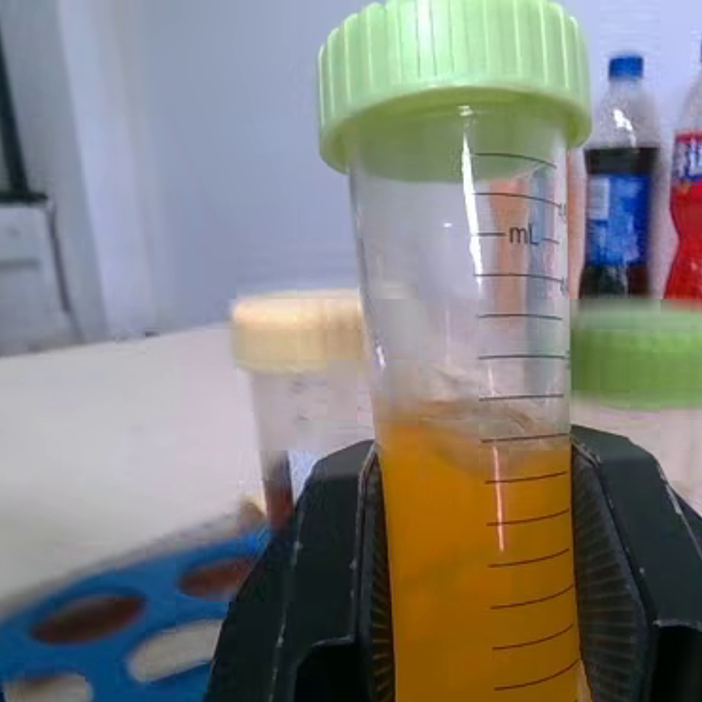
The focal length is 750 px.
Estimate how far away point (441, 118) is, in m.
0.077
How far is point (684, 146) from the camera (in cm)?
61.3
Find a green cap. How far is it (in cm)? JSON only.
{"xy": [407, 53], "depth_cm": 7.4}
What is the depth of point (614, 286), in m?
0.695
